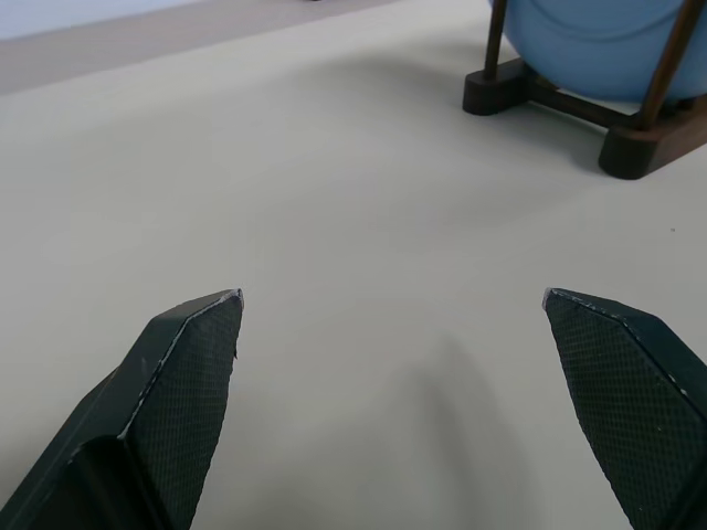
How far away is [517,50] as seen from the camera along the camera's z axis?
0.246 metres

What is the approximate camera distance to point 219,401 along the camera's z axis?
0.278ft

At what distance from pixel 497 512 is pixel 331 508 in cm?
3.8

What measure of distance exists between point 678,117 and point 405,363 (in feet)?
0.637

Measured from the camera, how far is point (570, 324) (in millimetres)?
91

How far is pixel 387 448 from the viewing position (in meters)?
0.112

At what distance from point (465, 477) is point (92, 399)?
3.36 inches

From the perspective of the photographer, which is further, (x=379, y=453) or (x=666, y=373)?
(x=379, y=453)

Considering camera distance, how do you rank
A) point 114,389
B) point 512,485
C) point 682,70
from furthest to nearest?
1. point 682,70
2. point 512,485
3. point 114,389

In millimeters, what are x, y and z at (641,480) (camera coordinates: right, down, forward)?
(46, 34, 69)

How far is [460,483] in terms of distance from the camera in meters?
0.106

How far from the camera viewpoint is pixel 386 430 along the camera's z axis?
0.116m

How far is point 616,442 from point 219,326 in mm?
76

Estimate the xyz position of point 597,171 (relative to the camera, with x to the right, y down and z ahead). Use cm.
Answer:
(12.1, -4.8, 21.6)

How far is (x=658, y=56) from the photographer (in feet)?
0.617

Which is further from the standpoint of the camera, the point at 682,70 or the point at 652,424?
the point at 682,70

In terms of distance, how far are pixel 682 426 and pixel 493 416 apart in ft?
0.198

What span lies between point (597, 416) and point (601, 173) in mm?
170

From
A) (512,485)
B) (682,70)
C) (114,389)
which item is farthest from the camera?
(682,70)

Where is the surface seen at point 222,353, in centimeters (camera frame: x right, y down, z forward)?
(-2.6, 1.8, 8.8)

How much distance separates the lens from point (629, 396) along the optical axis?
0.235 feet

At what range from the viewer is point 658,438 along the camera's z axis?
65 millimetres

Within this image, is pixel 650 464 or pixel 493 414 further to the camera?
pixel 493 414
